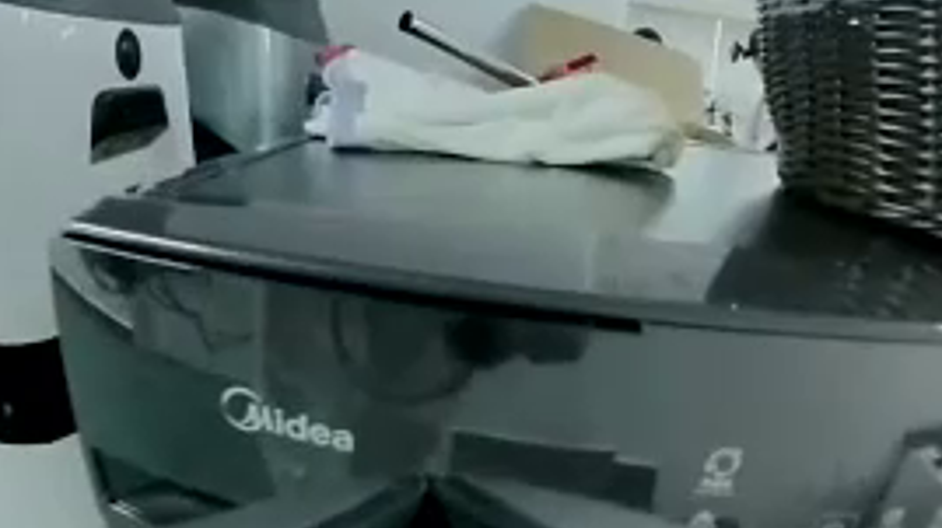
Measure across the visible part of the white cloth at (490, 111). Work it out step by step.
Actual span ~ 29.4 cm
Endpoints: (322, 95), (678, 130)
Span in the image = sqrt((678 - 322)**2 + (130 - 95)**2) = 358 px
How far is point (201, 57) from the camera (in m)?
0.99
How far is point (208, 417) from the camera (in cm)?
16.9
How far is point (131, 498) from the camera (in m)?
0.18
